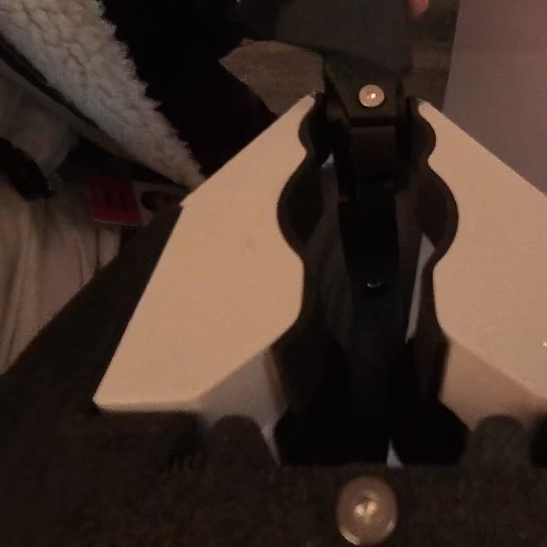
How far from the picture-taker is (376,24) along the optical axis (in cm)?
10.5

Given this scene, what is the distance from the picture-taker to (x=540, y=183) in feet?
1.074

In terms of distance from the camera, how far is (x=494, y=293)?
0.245 feet

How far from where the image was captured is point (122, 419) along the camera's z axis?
0.235 feet

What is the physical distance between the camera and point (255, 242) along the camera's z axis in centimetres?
9.0

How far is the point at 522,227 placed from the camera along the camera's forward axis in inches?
3.26

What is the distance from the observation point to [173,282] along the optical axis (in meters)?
0.086
